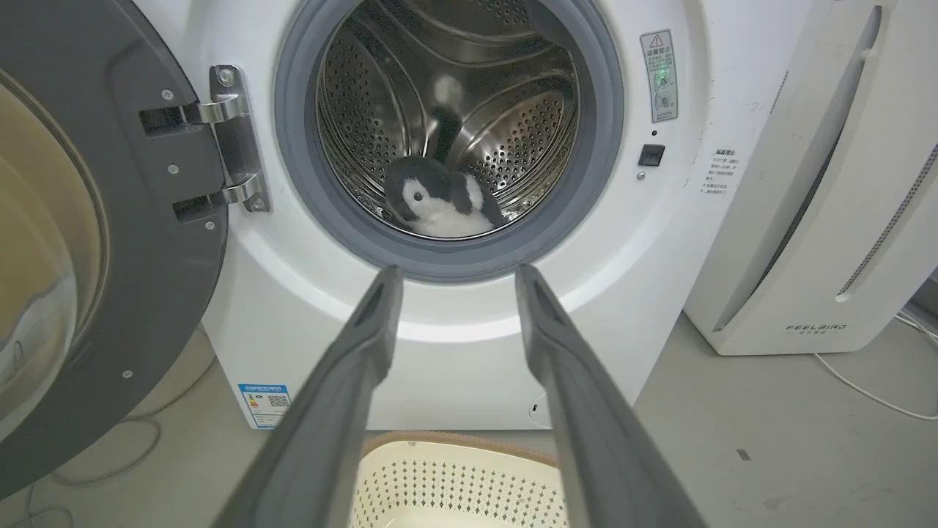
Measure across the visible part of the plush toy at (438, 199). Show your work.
Actual size ≈ 18.5 cm
Edge pixels: (384, 186), (504, 216)
Size in the image = sqrt((504 - 384)^2 + (216 - 186)^2) = 124 px
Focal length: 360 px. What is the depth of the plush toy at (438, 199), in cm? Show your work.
Depth = focal length * actual size / size in the image = 360 * 18.5 / 124 = 53.7 cm
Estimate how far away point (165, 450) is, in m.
0.56
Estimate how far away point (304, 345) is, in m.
0.47
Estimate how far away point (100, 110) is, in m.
0.24
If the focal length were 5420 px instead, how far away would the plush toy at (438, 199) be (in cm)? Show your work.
Depth = focal length * actual size / size in the image = 5420 * 18.5 / 124 = 808.6 cm
